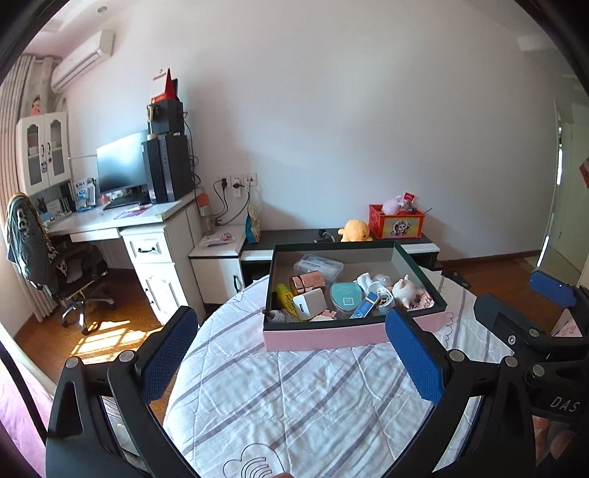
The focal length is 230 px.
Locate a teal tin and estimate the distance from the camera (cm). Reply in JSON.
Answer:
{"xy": [345, 296], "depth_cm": 35.5}

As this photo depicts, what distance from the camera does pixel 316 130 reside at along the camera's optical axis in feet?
4.146

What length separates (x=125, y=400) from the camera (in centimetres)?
4.2

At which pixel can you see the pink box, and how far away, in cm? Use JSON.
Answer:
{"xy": [324, 336], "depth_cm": 29.2}

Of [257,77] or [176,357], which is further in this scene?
[257,77]

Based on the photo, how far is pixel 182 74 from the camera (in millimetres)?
1081

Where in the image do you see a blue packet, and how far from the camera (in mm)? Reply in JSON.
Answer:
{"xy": [364, 305], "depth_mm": 318}

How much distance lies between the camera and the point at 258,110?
3.971 ft

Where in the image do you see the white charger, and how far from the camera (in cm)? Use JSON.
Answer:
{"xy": [310, 303], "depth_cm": 33.9}

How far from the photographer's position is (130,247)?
98.8cm

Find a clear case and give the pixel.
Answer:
[318, 266]

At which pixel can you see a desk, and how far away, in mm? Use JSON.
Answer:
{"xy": [122, 221], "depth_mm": 939}

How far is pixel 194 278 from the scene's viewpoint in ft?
4.108

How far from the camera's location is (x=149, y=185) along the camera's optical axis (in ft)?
3.464

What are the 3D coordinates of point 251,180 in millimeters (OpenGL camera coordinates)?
(-245, 395, -1395)

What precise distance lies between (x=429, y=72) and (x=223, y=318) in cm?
185.7

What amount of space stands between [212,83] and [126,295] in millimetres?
1735

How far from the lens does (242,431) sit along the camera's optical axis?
0.611 ft

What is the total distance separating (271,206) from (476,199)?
5.513ft

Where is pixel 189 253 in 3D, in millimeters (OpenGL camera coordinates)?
(-570, -63, -1206)

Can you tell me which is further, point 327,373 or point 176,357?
point 327,373

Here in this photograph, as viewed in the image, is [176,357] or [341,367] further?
[341,367]

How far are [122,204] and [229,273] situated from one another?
2.951 ft
